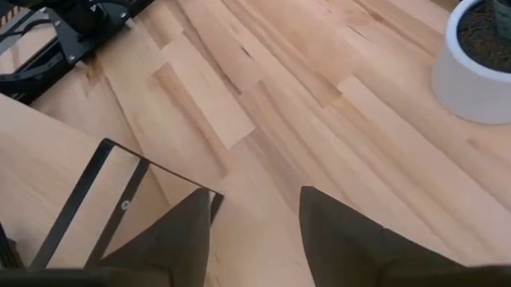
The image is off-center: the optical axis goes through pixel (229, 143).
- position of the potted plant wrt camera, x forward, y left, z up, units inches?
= [9.6, -7.9, 2.2]
